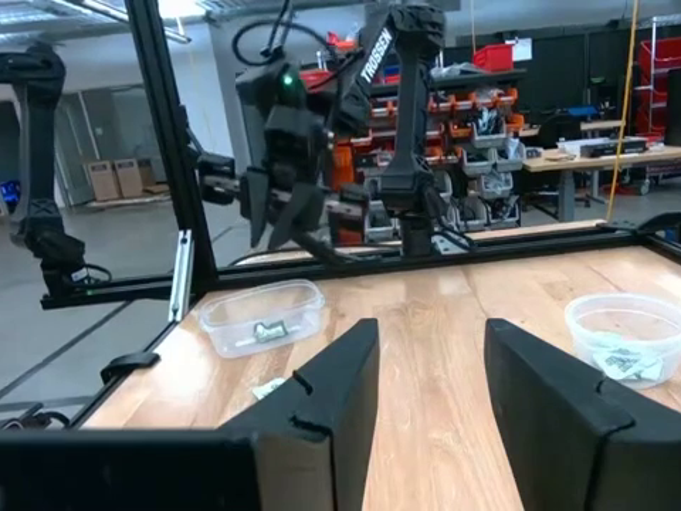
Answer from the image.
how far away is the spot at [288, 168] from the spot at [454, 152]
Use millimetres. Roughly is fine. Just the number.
1806
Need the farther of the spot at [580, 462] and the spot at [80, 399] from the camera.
spot at [80, 399]
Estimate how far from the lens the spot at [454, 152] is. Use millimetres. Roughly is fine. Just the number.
2137
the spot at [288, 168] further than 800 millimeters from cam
nope
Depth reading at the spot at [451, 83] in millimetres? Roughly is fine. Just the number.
2020
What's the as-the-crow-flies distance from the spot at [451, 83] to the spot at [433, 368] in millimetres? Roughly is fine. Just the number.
1849
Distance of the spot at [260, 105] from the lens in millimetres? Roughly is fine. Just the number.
506
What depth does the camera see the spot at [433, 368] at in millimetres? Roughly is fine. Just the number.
451
